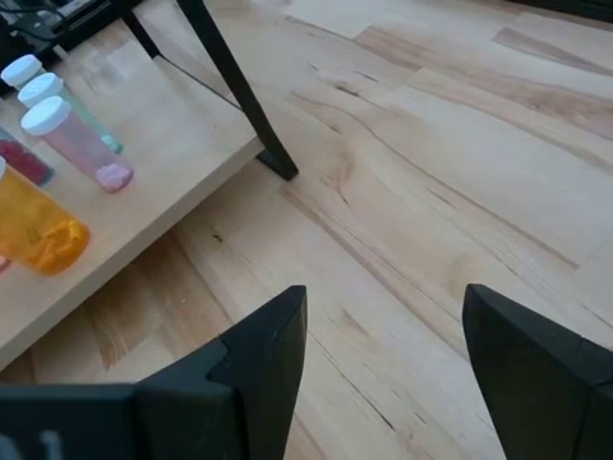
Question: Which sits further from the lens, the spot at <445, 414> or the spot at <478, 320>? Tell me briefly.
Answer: Farther: the spot at <445, 414>

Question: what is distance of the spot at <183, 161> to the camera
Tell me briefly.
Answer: 28.7 cm, roughly.

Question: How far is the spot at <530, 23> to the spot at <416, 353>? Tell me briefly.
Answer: Just about 26.6 cm.

